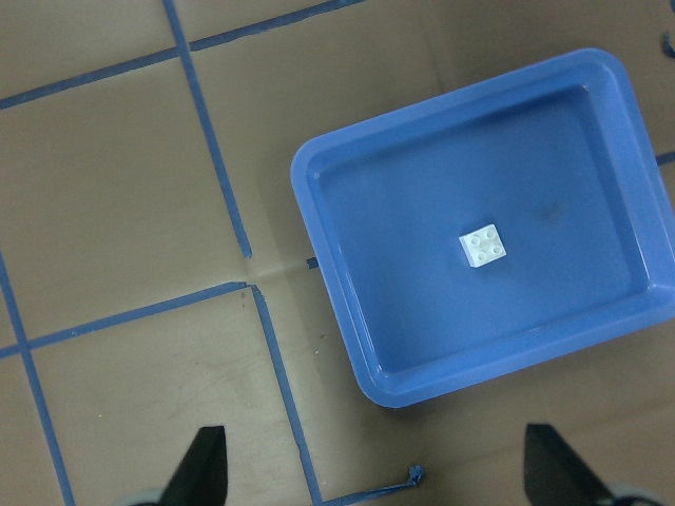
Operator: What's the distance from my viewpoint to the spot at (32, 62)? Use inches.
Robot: Approx. 19.1 in
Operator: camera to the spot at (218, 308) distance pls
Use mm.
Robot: Approx. 489 mm
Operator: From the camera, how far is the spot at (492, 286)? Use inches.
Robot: Approx. 19.3 in
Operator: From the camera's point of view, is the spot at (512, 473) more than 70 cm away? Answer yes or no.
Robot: No
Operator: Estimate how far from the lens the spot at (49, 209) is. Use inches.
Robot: Approx. 19.1 in
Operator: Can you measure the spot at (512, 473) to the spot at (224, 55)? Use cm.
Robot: Approx. 51.2 cm
